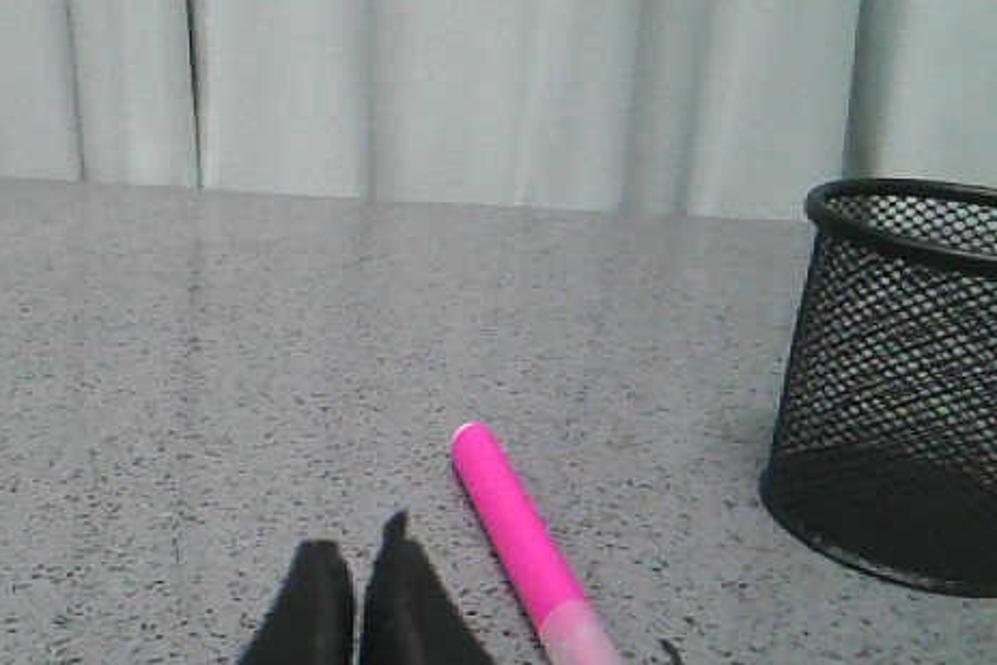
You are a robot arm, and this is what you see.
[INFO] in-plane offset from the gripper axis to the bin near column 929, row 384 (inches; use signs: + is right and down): [+6, +2]
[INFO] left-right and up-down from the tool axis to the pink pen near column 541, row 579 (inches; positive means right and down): [+2, +3]
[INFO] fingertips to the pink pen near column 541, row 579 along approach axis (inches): 5
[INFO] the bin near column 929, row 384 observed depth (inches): 11
